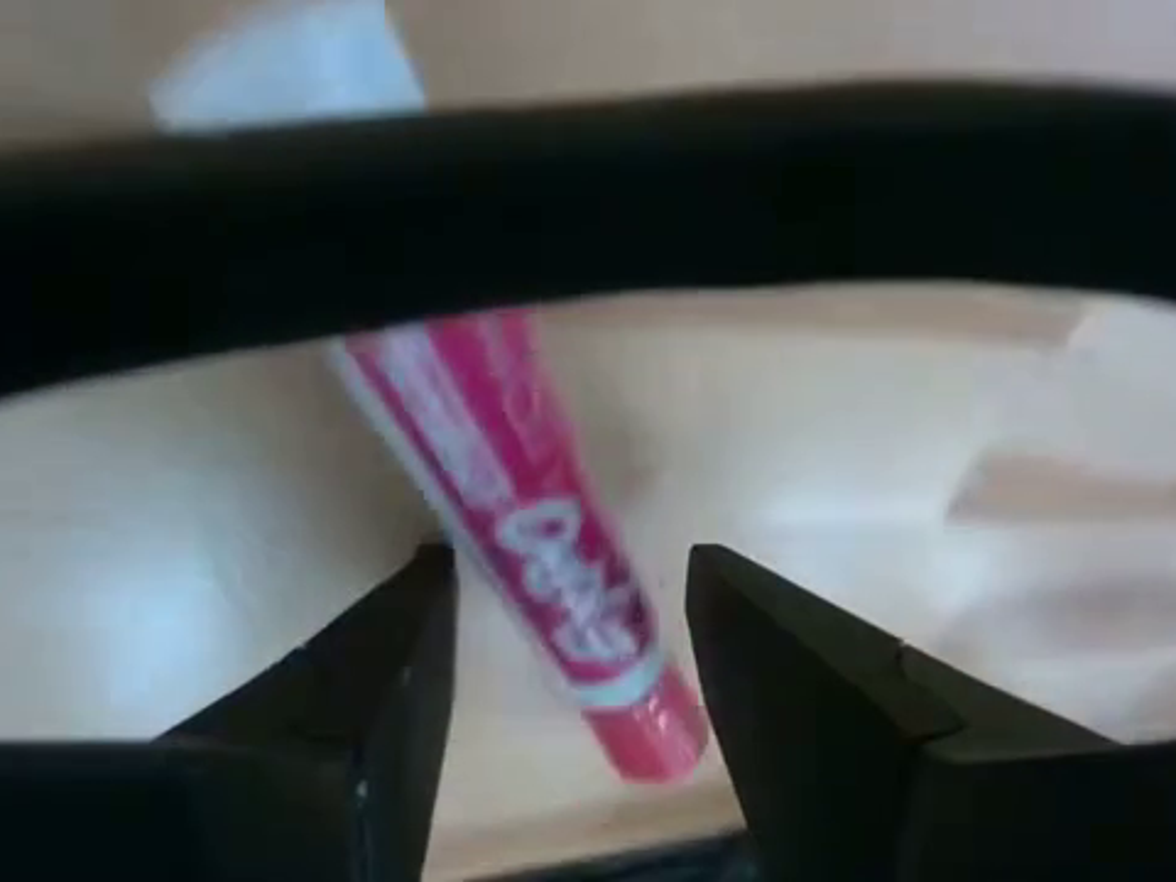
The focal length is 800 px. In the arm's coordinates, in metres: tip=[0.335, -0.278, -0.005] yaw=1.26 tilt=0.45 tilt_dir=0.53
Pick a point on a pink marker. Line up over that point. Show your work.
Pink marker: at (515, 505)
Going straight down, the gripper lands at: (580, 586)
Gap right in the image ≈ -0.012 m
Gap up in the image ≈ 0.025 m
Image right, in the arm's axes = (cos(yaw), sin(yaw)) = (cos(1.26), sin(1.26)) = (0.306, 0.952)
Image up, in the arm's axes = (-sin(yaw), cos(yaw)) = (-0.952, 0.306)
Move = gap right × image right + gap up × image up = -0.012 × (0.306, 0.952) + 0.025 × (-0.952, 0.306) = (-0.027, -0.004) m
Goal = tip + move = (0.335, -0.278) + (-0.027, -0.004) = (0.308, -0.282) m
Distance to move = √((-0.027)² + (-0.004)²) = 0.027 m
Lined up before moving (within 0.02 m)? 0.027 ≥ 0.02, so no
